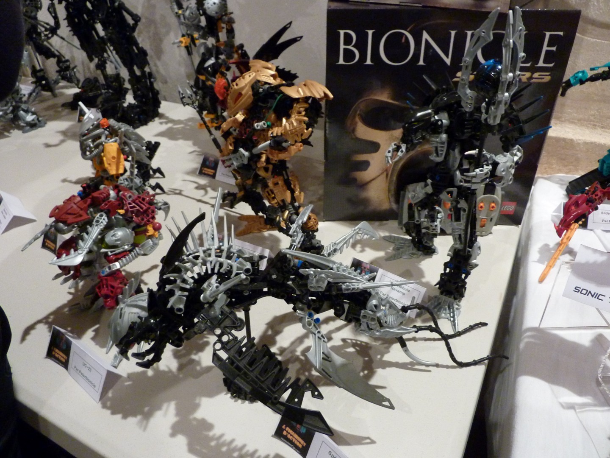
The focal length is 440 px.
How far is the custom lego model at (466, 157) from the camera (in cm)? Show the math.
Edge pixels: (519, 9), (454, 329)
Actual span ≈ 33.5 cm
Span in pixels = √((519 - 454)² + (329 - 9)²) = 327 px
Distance from the camera = focal length × actual span / span in pixels = 440 × 33.5 / 327 = 45.1 cm
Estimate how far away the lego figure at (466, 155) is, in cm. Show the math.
Edge pixels: (519, 7), (405, 256)
Actual span ≈ 28.1 cm
Span in pixels = √((519 - 405)² + (256 - 7)²) = 274 px
Distance from the camera = focal length × actual span / span in pixels = 440 × 28.1 / 274 = 45.1 cm
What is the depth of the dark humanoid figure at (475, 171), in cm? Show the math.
Edge pixels: (518, 9), (455, 330)
Actual span ≈ 33.6 cm
Span in pixels = √((518 - 455)² + (330 - 9)²) = 327 px
Distance from the camera = focal length × actual span / span in pixels = 440 × 33.6 / 327 = 45.2 cm
